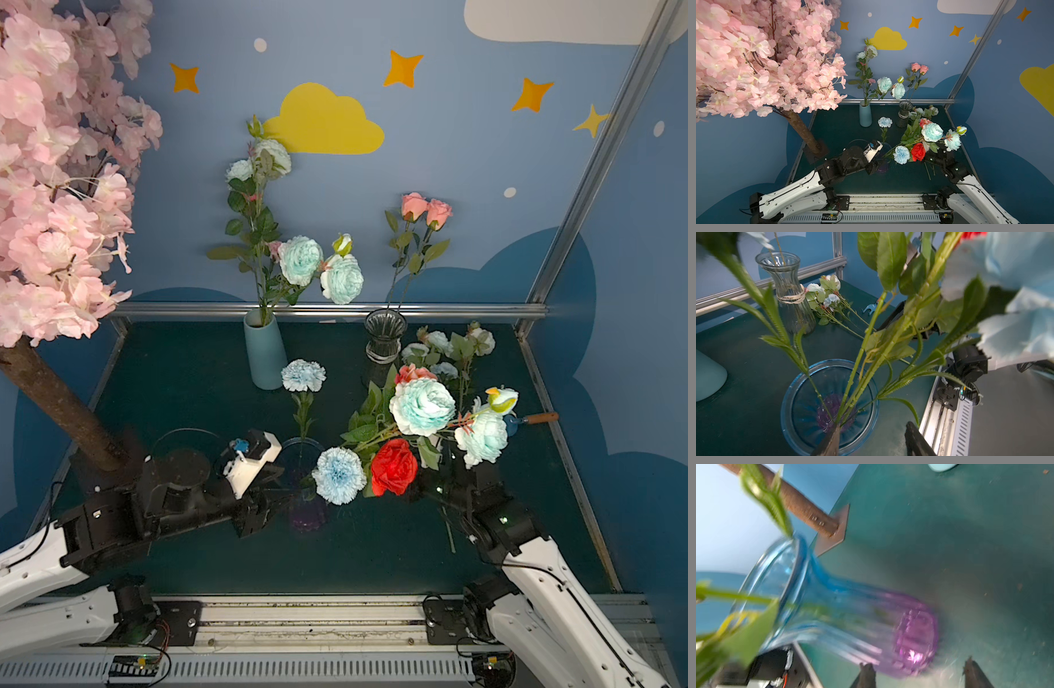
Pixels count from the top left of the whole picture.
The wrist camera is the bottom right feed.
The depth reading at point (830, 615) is 19.1 cm.
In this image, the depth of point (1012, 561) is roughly 25.8 cm.
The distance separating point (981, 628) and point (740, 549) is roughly 71.5 cm.
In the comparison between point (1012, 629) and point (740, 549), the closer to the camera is point (1012, 629).
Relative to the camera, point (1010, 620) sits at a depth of 23.5 cm.
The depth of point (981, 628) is 25.7 cm.
